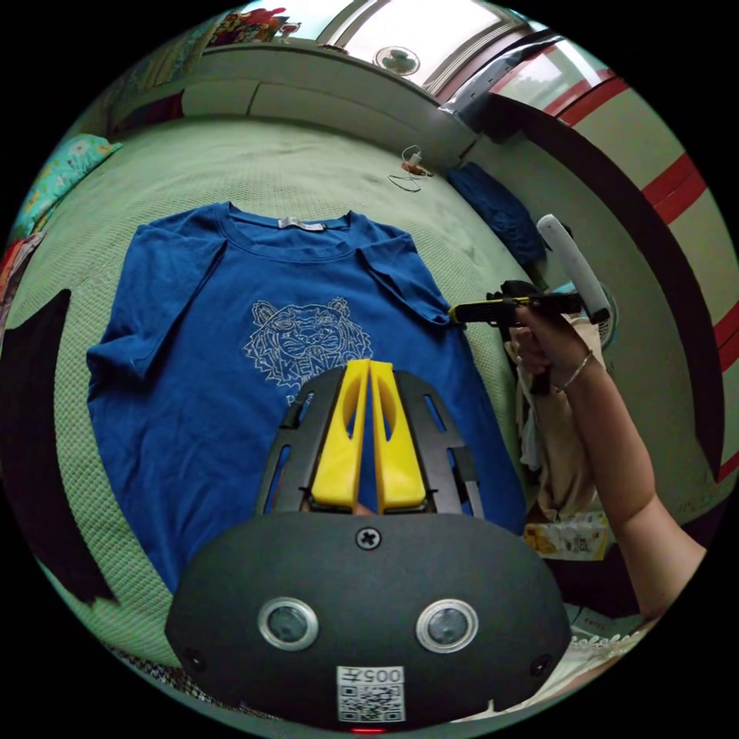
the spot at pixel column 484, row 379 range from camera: 45.5cm
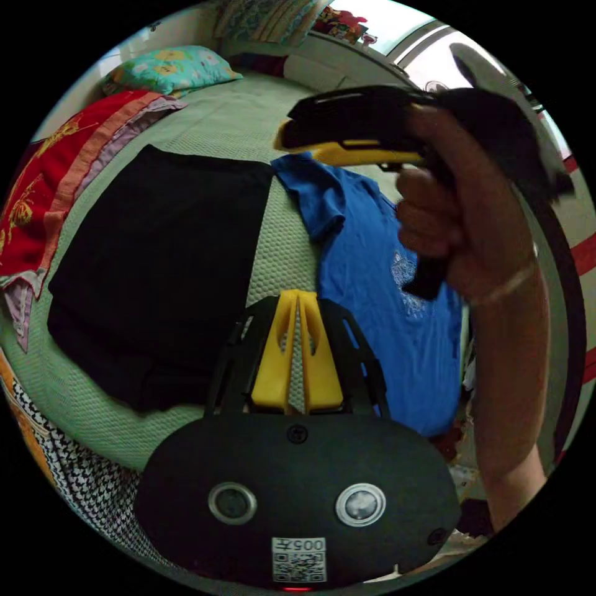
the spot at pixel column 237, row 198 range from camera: 25.2cm
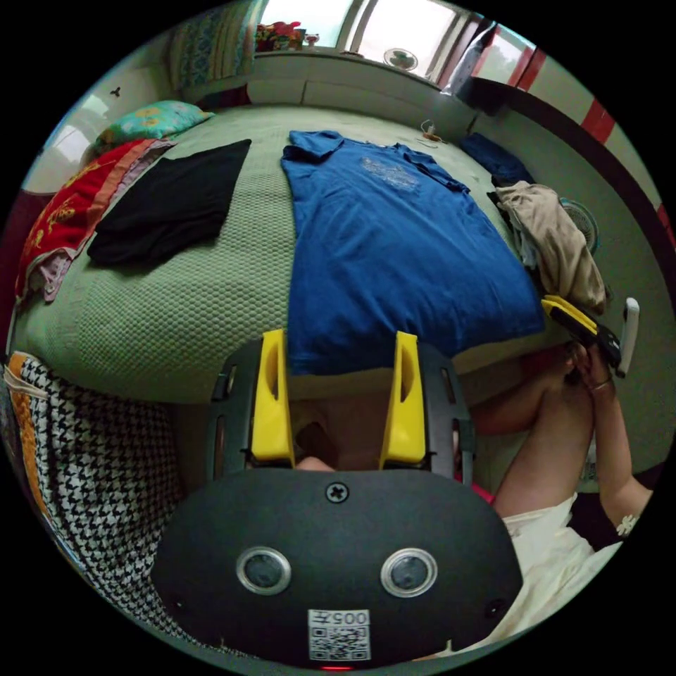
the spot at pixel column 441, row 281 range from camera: 34.2cm
